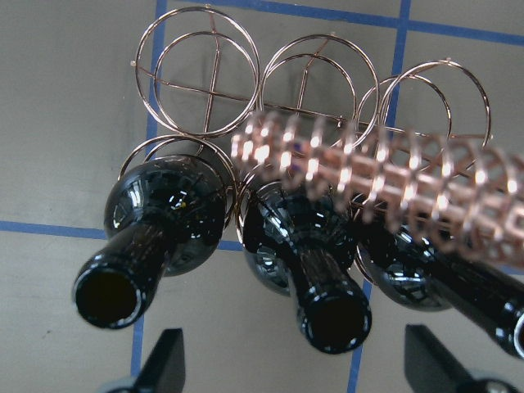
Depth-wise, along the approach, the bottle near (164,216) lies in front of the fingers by 3.6 centimeters.
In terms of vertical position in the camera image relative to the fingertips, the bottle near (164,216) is further up.
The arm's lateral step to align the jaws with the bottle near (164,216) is 6.2 centimeters to the left.
